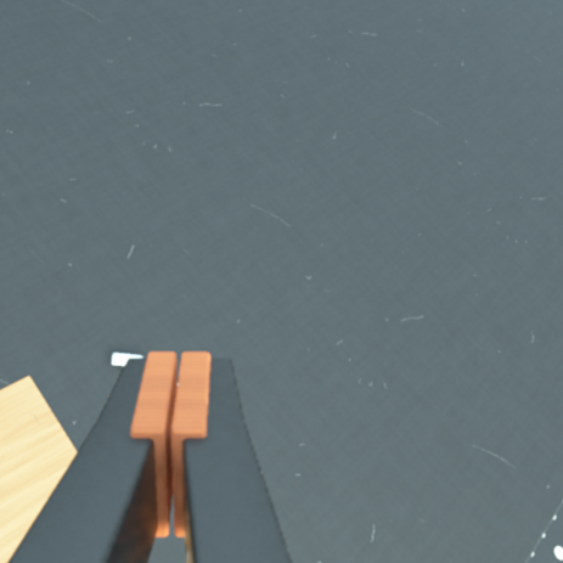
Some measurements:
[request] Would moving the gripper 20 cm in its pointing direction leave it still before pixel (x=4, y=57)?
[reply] yes
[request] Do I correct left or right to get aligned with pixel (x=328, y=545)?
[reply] right
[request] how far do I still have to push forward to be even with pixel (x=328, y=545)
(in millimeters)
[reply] 153
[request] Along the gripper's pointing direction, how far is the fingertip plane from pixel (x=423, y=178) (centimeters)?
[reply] 39.5
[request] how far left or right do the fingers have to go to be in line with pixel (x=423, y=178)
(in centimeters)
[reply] right by 15.7
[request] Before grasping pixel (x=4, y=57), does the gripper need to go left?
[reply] yes
